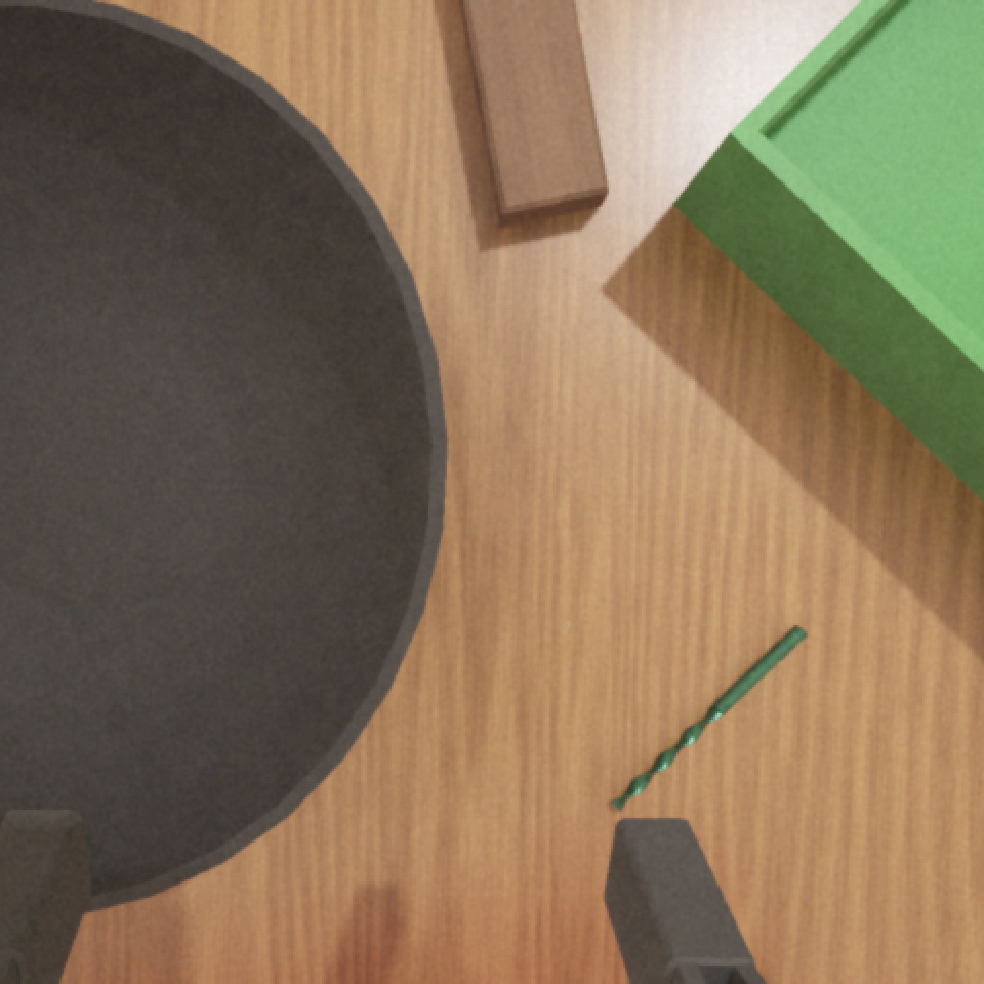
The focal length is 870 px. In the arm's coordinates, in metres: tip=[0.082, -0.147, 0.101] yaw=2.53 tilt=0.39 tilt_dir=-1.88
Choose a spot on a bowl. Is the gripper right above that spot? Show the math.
Bowl: at (7, 447)
Spot straight below the gripper: (402, 668)
Gap right in the image: about -0.103 m
Gap up in the image: about 0.054 m
Image right, in the arm's axes = (cos(yaw), sin(yaw)) = (cos(2.53), sin(2.53)) = (-0.819, 0.574)
Image up, in the arm's axes = (-sin(yaw), cos(yaw)) = (-0.574, -0.819)
Move = gap right * image right + gap up * image up = -0.103 * (-0.819, 0.574) + 0.054 * (-0.574, -0.819) = (0.053, -0.103) m
New position = tip + move = (0.082, -0.147) + (0.053, -0.103) = (0.135, -0.250) m
Length of the move = sqrt(0.053^2 + (-0.103)^2) = 0.116 m
Lined up (within 0.02 m)? 0.116 >= 0.02, so no
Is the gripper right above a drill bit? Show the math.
Drill bit: at (716, 710)
Spot straight below the gripper: (402, 668)
Gap right in the image: about 0.074 m
Gap up in the image: about -0.005 m
Image right, in the arm's axes = (cos(yaw), sin(yaw)) = (cos(2.53), sin(2.53)) = (-0.819, 0.574)
Image up, in the arm's axes = (-sin(yaw), cos(yaw)) = (-0.574, -0.819)
Move = gap right * image right + gap up * image up = 0.074 * (-0.819, 0.574) + (-0.005) * (-0.574, -0.819) = (-0.058, 0.047) m
New position = tip + move = (0.082, -0.147) + (-0.058, 0.047) = (0.024, -0.100) m
Length of the move = sqrt((-0.058)^2 + 0.047^2) = 0.075 m
Lined up (within 0.02 m)? 0.075 >= 0.02, so no
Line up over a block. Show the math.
Block: at (534, 107)
Spot straight below the gripper: (402, 668)
Gap right in the image: about 0.028 m
Gap up in the image: about 0.133 m
Image right, in the arm's axes = (cos(yaw), sin(yaw)) = (cos(2.53), sin(2.53)) = (-0.819, 0.574)
Image up, in the arm's axes = (-sin(yaw), cos(yaw)) = (-0.574, -0.819)
Move = gap right * image right + gap up * image up = 0.028 * (-0.819, 0.574) + 0.133 * (-0.574, -0.819) = (-0.099, -0.093) m
New position = tip + move = (0.082, -0.147) + (-0.099, -0.093) = (-0.017, -0.240) m
Length of the move = sqrt((-0.099)^2 + (-0.093)^2) = 0.136 m
Already lined up (within 0.02 m)? 0.136 >= 0.02, so no
